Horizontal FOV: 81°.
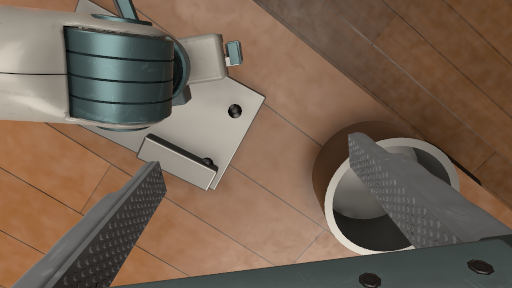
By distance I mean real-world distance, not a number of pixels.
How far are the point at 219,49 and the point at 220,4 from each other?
0.253 meters

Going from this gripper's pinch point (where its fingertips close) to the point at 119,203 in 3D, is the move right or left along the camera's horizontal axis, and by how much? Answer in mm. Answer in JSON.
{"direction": "left", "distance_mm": 67}

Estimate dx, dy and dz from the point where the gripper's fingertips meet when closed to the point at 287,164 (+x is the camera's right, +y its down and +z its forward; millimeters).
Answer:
(64, 28, 399)

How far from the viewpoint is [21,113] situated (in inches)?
7.46

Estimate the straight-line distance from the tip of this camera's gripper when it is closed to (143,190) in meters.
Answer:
0.074

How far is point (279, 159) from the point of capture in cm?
60.3

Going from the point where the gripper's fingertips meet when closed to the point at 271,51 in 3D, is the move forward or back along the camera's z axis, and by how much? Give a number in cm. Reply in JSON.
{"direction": "forward", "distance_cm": 33.2}

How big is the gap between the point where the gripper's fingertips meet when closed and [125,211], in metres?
0.088

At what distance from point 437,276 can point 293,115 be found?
519 millimetres

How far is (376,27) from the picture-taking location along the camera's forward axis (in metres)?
1.183

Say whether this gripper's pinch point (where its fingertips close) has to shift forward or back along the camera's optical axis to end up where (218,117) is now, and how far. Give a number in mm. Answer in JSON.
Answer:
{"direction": "forward", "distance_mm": 360}

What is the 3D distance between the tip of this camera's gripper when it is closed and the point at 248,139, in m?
0.383

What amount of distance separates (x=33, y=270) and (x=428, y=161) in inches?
22.88

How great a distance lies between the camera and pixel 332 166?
0.503m

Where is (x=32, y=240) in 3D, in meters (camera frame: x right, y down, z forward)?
(-0.489, 0.211, 0.659)

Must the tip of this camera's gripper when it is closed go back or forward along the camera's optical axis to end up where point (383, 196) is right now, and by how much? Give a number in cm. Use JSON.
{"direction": "back", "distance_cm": 5.8}

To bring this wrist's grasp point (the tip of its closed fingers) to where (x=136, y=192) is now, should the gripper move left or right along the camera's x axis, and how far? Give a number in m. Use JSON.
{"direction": "left", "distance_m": 0.065}

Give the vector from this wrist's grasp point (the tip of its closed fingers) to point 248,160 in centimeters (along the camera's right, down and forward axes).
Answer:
(-1.4, 2.0, 39.6)

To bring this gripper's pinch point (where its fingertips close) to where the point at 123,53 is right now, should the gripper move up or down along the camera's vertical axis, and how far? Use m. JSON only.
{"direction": "up", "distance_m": 0.070}

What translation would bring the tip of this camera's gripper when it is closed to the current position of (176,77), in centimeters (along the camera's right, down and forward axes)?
(-7.5, -7.7, 7.7)
